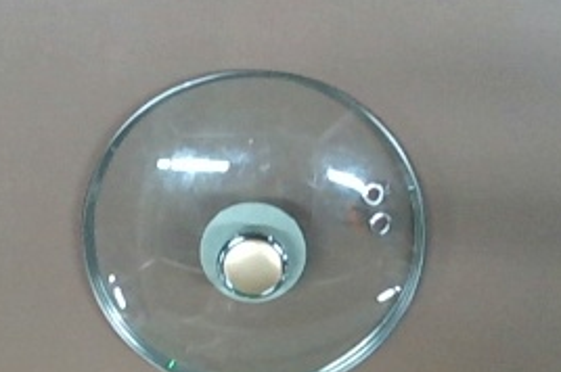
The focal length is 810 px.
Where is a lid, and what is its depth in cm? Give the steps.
Position in the image: (256, 216)
Endpoints: (84, 233), (423, 233)
Apparent size = 423 − 84 = 339 px
Actual size ≈ 24.0 cm
Depth = focal length × actual size ÷ apparent size = 810 × 24.0 ÷ 339 = 57.3 cm
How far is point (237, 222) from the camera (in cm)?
53.5
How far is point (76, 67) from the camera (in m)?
0.561
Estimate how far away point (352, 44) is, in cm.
54.6
